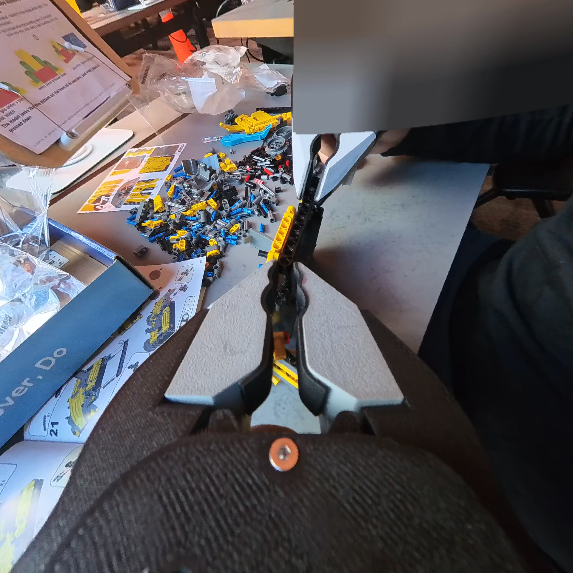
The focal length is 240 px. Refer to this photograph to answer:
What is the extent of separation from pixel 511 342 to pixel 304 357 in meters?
0.221

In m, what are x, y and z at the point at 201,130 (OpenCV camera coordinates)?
(-0.171, -0.315, 0.486)

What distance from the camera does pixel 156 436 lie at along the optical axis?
0.056m

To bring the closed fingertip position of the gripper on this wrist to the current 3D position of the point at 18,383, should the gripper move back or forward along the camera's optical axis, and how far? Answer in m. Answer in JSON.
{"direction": "forward", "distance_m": 0.032}

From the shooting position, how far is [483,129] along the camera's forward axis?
0.279m

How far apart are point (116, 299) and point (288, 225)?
0.181m

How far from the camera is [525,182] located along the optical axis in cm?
33.2

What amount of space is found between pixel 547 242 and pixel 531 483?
0.190 metres

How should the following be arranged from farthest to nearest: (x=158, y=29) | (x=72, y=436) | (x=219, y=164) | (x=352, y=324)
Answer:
(x=158, y=29) > (x=219, y=164) > (x=72, y=436) > (x=352, y=324)

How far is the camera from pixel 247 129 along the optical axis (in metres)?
0.421

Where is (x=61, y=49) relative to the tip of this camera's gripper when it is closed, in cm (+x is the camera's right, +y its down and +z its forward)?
(-37.4, -37.9, 24.8)

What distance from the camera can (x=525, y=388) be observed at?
0.184 metres

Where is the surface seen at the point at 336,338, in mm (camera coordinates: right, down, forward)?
(17, 18, 82)

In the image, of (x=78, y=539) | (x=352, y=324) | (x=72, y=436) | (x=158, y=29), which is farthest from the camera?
(x=158, y=29)

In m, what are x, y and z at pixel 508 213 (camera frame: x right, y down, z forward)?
(1.009, -0.331, 1.095)

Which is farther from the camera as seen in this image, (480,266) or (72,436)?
(480,266)

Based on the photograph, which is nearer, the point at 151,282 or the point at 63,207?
the point at 151,282

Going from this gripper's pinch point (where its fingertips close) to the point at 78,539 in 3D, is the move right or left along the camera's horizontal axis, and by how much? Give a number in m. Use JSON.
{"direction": "left", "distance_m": 0.034}

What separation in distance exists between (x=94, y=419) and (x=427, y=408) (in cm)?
24.6

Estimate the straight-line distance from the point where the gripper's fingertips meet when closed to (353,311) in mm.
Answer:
69

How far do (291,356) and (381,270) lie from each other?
0.147 metres

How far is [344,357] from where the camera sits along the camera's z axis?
75 millimetres

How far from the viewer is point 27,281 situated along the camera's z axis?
0.803 ft

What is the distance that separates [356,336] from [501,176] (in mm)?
432

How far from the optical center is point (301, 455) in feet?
0.164

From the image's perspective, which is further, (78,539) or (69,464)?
(69,464)

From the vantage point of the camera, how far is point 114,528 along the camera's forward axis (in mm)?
41
